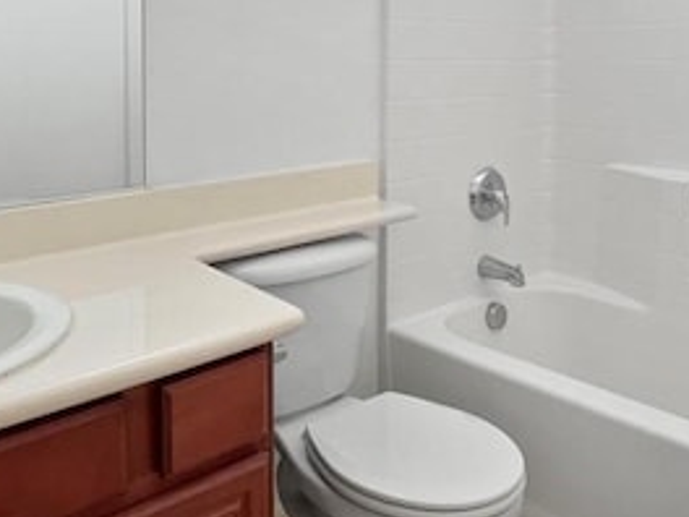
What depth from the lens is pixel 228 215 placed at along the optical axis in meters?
1.78

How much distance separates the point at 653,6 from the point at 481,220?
753mm

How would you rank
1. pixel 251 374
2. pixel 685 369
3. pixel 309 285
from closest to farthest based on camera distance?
pixel 251 374
pixel 309 285
pixel 685 369

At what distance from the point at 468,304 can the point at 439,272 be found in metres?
0.12

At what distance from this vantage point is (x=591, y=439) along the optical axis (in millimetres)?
1778

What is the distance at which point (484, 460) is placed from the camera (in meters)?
1.55

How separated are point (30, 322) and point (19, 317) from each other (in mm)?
33

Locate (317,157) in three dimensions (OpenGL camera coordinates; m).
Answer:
(-0.07, 0.24, -2.00)

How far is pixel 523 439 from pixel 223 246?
0.86 metres

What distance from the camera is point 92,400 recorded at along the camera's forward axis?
0.99 meters

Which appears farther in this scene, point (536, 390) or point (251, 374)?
point (536, 390)

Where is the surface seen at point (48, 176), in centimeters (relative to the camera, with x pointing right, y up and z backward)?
(-54, 15, -152)

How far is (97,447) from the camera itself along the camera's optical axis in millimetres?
1000

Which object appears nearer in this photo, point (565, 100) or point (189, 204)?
point (189, 204)

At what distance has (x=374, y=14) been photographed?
6.85 ft

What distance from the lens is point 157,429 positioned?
1067 mm

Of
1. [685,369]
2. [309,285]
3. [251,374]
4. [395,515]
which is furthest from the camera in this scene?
[685,369]

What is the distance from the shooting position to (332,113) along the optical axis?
2.02 meters

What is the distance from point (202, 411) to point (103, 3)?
87 centimetres

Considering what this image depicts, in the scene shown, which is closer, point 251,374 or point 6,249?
point 251,374

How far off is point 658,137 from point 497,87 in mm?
476

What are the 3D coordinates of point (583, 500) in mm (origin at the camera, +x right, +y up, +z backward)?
(526, -534, -1817)

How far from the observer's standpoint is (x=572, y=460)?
1.82 metres
